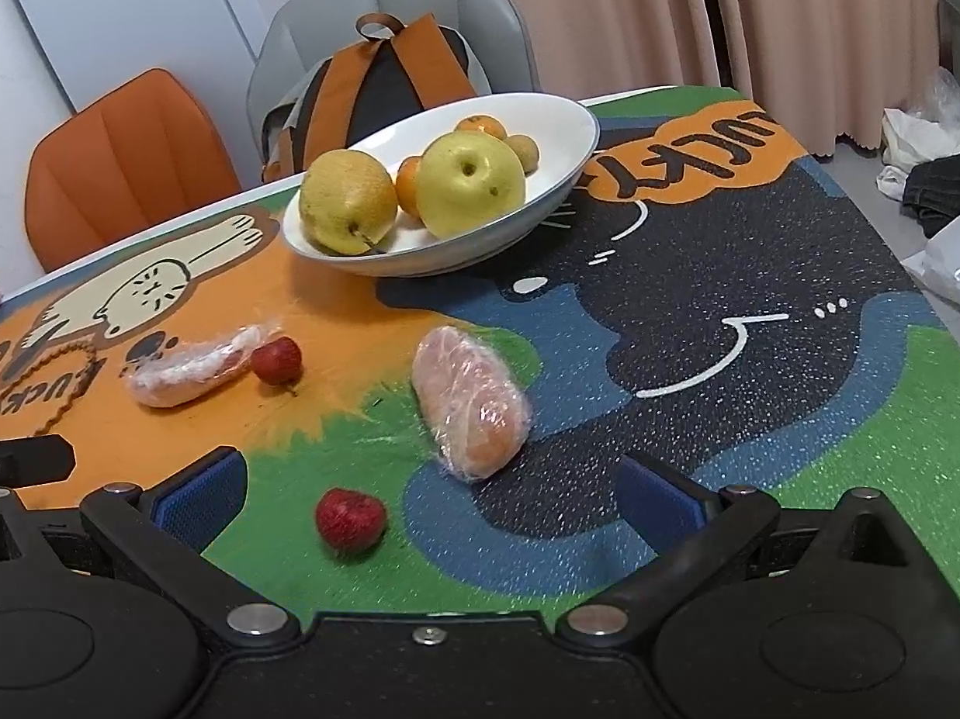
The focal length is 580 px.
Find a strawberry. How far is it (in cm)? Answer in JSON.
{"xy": [351, 520], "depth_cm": 18.9}
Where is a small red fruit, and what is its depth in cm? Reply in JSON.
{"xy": [277, 361], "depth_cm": 28.0}
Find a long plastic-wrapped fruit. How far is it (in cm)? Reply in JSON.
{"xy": [195, 366], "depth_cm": 29.9}
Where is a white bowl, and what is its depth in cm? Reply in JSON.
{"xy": [560, 143], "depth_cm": 34.8}
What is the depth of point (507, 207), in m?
0.28
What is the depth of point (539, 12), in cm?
131.6
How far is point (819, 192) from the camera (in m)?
0.26
